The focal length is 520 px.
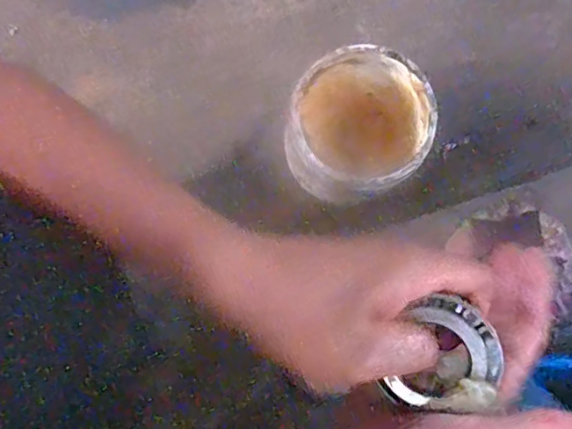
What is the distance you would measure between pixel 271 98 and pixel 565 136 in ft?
1.267

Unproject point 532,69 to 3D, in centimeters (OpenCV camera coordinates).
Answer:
(33.8, -19.8, 71.5)

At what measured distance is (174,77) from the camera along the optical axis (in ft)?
2.216

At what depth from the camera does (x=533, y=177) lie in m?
0.663

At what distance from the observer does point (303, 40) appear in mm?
698

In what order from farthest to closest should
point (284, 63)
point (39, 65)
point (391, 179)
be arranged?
point (284, 63)
point (39, 65)
point (391, 179)

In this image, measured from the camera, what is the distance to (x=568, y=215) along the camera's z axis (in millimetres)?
637

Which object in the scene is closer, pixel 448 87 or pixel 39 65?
pixel 39 65

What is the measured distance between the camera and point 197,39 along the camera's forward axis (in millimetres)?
691

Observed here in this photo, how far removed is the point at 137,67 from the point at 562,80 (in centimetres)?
56.7

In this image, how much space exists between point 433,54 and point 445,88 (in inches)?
2.04

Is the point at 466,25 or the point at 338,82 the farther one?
the point at 466,25

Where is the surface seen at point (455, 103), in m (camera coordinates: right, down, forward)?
(0.225, -0.147, 0.692)

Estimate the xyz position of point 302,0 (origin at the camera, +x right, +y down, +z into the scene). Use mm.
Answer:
(23, -292, 712)

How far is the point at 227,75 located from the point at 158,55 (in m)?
0.091

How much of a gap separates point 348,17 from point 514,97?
249 mm

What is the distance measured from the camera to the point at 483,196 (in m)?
0.657

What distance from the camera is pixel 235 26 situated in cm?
70.2

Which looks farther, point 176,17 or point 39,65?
point 176,17

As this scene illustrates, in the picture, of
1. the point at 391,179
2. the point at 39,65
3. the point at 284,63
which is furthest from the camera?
the point at 284,63

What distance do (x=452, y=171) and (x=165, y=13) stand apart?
428 millimetres

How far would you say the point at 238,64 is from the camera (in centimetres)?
68.9

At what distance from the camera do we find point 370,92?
0.637m
